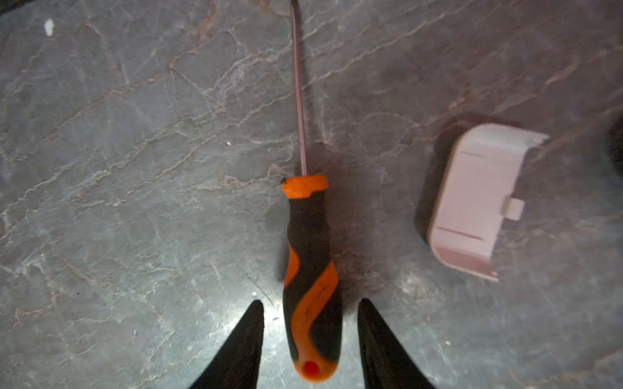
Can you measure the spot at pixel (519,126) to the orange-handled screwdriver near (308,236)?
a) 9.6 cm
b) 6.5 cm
a
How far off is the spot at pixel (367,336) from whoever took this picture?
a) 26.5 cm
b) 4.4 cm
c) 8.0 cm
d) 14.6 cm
c
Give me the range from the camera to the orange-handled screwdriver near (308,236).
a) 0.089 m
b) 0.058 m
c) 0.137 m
a
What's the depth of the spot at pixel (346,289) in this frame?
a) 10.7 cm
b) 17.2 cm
a
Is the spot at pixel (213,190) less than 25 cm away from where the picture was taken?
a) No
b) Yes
b
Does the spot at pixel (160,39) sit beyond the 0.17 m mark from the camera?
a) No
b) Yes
a
